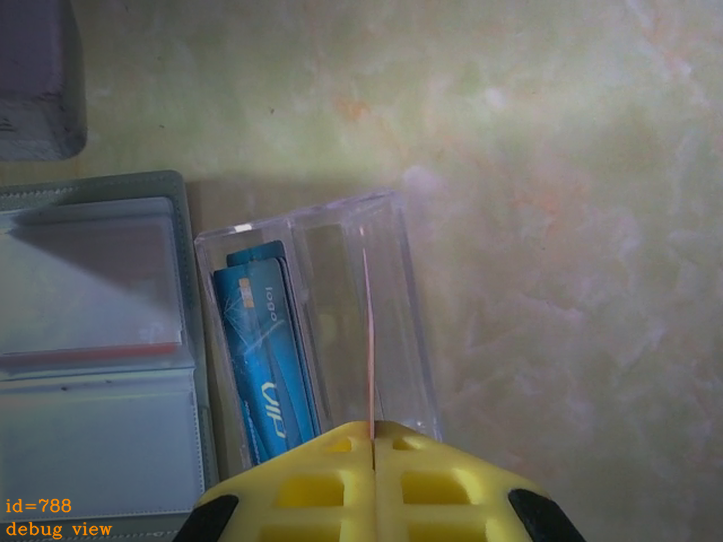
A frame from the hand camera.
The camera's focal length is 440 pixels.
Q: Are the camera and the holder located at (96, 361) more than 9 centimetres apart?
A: Yes
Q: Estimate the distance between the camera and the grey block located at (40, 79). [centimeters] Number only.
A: 8.7
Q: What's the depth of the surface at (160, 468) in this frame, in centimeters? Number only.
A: 18.7
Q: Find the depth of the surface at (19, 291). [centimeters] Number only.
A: 18.2
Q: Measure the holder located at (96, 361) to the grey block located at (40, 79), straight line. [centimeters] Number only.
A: 13.2
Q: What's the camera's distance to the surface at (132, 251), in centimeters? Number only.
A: 18.0
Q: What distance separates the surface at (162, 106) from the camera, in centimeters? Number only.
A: 18.5
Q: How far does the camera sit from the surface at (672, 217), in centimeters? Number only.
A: 18.2
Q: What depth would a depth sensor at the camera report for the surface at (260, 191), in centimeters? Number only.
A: 18.6
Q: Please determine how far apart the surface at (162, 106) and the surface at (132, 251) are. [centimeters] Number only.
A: 6.3
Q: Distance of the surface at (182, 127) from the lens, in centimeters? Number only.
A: 18.5
